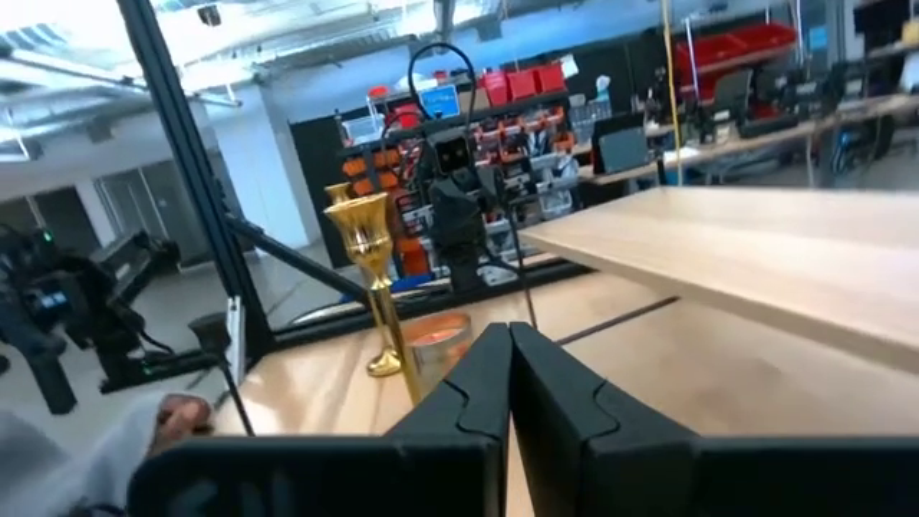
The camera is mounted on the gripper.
How far to the left or right of where the gripper is pointing is the gold stem at column 381, row 289?
Options: right 5 cm | left 5 cm
left 5 cm
What's the remaining forward stroke to the gold stem at column 381, row 289?
Options: 11 cm | 7 cm | 4 cm | 3 cm
11 cm
